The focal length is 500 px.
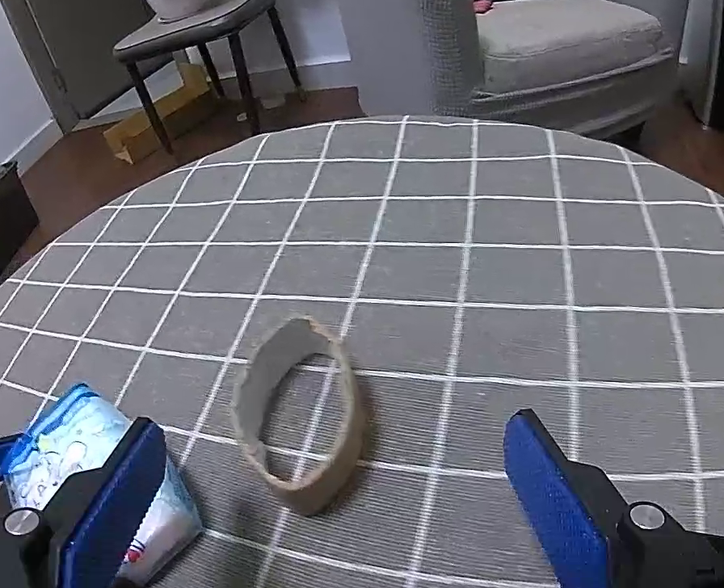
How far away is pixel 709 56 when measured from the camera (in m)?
0.963

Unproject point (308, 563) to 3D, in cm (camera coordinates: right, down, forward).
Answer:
(-1.4, 7.6, 12.4)

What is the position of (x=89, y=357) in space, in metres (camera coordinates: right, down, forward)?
(-0.120, 0.029, 0.195)

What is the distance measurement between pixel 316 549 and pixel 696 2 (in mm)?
1484

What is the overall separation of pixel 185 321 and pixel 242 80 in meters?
1.133

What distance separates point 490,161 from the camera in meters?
0.238

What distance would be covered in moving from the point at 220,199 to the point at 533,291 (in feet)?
0.556

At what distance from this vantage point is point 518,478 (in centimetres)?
10.8

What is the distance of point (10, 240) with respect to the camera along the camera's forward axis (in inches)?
50.90

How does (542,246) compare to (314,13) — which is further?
(314,13)

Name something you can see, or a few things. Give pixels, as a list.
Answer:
- tissue packet (91, 464)
- tape ring (299, 425)

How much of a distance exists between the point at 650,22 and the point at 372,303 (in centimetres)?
101.8

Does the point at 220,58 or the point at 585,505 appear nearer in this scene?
the point at 585,505

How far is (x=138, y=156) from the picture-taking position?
1530 millimetres

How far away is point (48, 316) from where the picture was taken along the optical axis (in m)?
0.220

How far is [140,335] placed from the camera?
0.652 ft

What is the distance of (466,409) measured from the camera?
150 millimetres

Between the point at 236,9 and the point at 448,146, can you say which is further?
the point at 236,9
